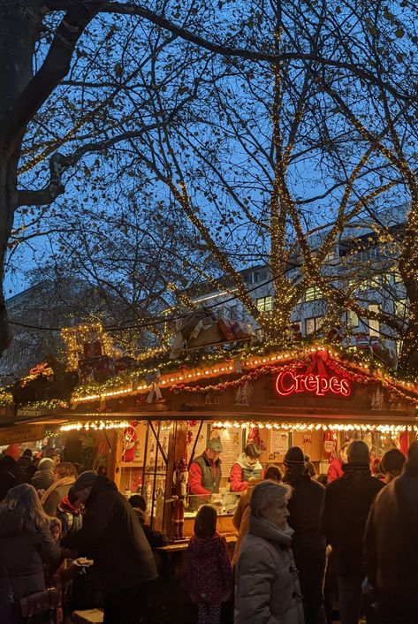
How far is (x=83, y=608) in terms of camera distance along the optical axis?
6785 mm

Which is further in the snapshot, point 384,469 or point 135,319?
point 135,319

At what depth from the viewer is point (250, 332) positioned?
9.21m

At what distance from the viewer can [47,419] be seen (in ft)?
31.2

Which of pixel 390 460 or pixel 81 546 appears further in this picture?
pixel 390 460

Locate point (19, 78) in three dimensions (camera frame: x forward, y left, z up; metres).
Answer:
(7.40, 2.46, 3.03)

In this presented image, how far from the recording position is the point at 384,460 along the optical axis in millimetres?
5652

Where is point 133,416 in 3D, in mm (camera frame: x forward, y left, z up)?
(7824, 1042, -1436)

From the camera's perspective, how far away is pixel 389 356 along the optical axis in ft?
36.2

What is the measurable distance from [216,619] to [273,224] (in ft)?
37.9

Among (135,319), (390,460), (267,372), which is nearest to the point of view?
(390,460)

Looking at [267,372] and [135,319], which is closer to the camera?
[267,372]

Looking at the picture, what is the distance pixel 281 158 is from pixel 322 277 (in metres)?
3.28

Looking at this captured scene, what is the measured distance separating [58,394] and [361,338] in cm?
635

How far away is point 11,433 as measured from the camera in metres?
10.1

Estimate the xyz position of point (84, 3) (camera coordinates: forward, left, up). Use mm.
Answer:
(6941, 1515, 3746)

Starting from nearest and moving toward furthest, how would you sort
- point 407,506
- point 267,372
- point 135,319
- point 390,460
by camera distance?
point 407,506, point 390,460, point 267,372, point 135,319

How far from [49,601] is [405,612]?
2641mm

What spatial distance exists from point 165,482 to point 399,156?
8632 millimetres

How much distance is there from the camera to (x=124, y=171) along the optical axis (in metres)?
12.4

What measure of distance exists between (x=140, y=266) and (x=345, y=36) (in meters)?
16.4

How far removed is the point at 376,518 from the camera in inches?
166

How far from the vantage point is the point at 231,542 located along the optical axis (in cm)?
845
